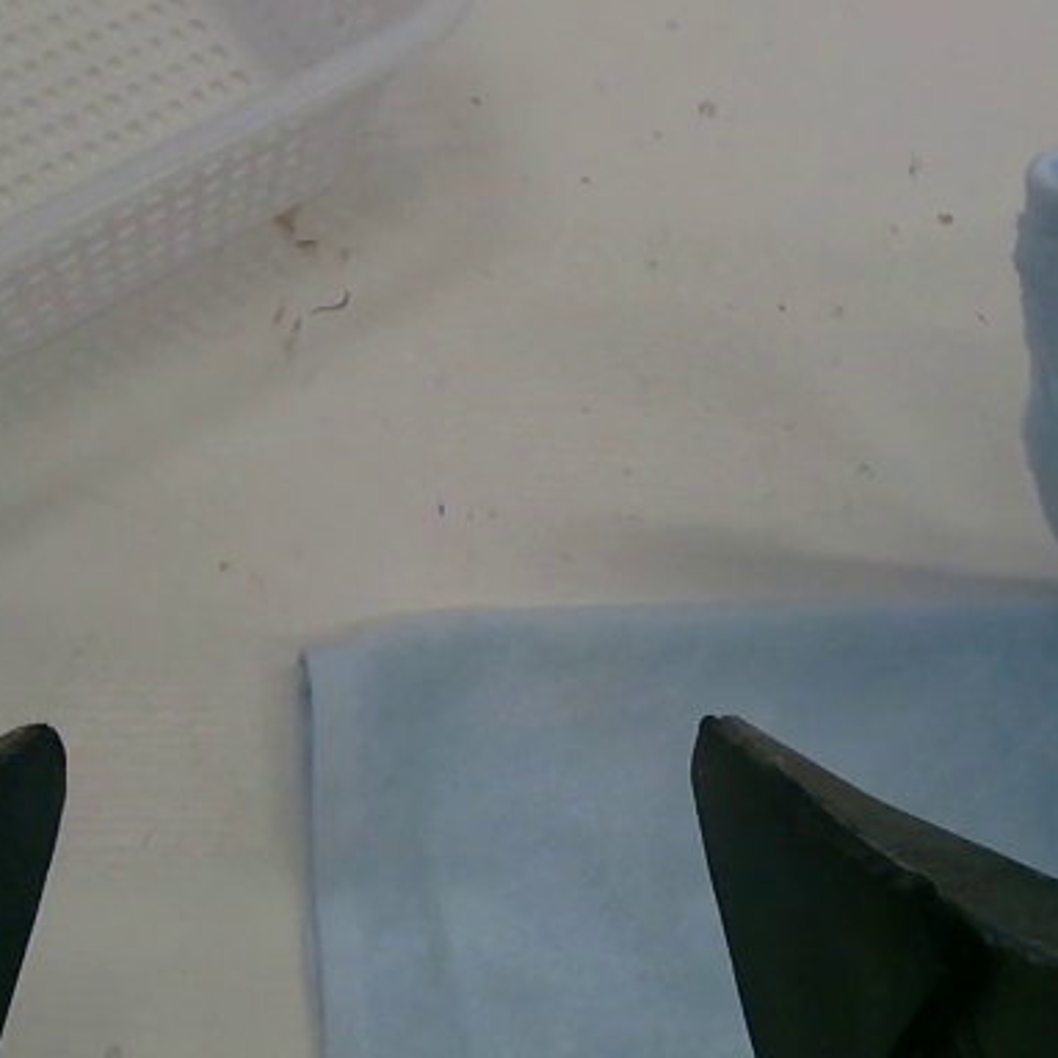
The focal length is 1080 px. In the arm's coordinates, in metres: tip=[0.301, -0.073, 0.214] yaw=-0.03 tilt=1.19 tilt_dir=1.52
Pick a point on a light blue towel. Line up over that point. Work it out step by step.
Light blue towel: at (523, 970)
Going straight down, the gripper lands at: (369, 858)
Gap right in the picture ≈ 0.047 m
Gap up in the picture ≈ -0.033 m
Picture right, in the arm's axes = (cos(yaw), sin(yaw)) = (cos(-0.03), sin(-0.03)) = (1.000, -0.030)
Picture up, in the arm's axes = (-sin(yaw), cos(yaw)) = (0.030, 1.000)
Move = gap right × picture right + gap up × picture up = 0.047 × (1.000, -0.030) + (-0.033) × (0.030, 1.000) = (0.046, -0.034) m
Goal = tip + move = (0.301, -0.073) + (0.046, -0.034) = (0.347, -0.107) m
Length of the move = √(0.046² + (-0.034)²) = 0.057 m
Lined up already (within 0.02 m)? 0.057 ≥ 0.02, so no
